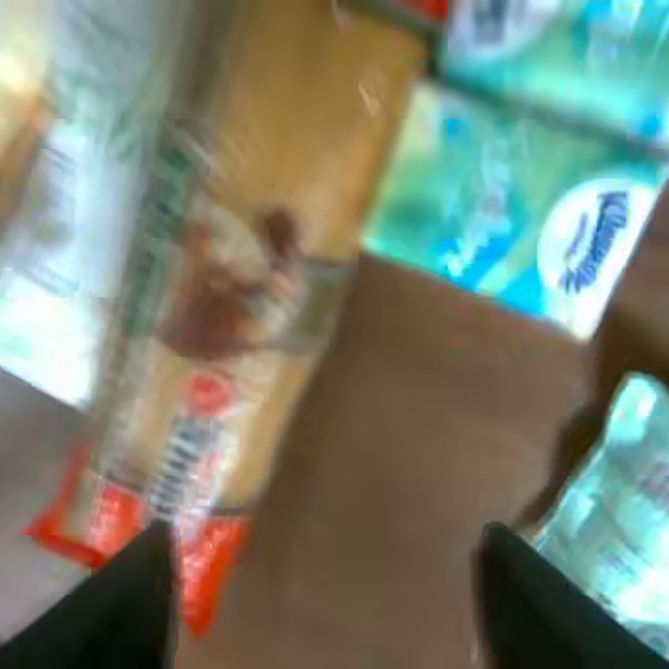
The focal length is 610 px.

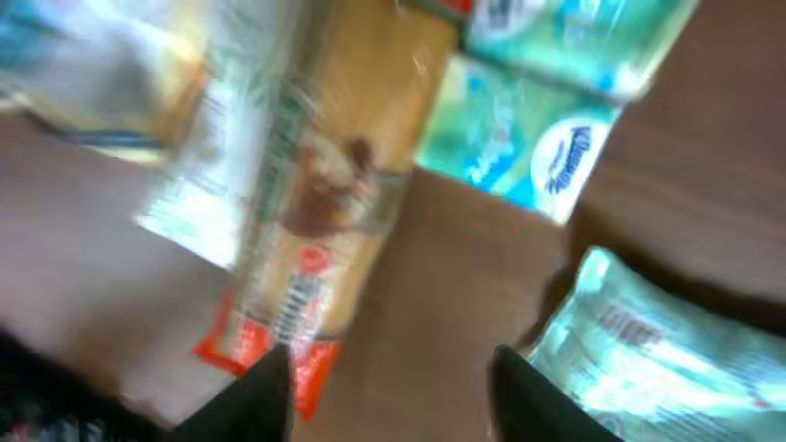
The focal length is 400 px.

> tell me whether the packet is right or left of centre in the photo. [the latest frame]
right
